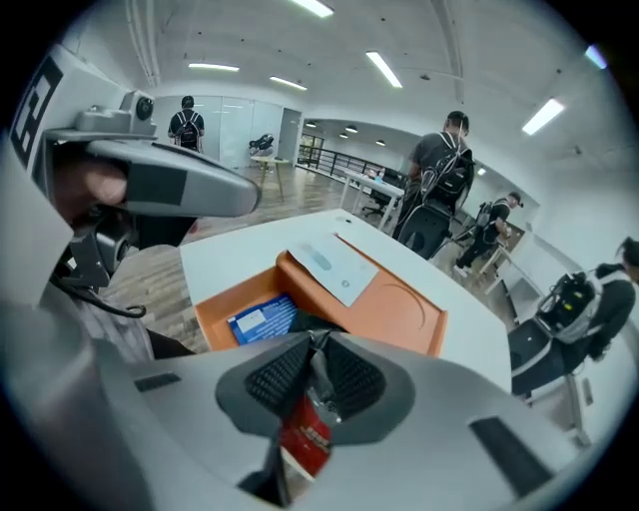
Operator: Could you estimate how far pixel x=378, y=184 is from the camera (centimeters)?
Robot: 185.9 cm.
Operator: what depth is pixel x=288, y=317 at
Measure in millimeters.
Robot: 200 mm.
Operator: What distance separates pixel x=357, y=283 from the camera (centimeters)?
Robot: 20.7 cm.
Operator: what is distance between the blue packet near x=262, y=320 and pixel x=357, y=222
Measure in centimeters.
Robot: 49.7 cm.
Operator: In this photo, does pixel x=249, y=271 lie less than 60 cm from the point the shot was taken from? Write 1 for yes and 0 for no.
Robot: 1
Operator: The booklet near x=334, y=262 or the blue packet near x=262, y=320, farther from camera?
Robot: The booklet.
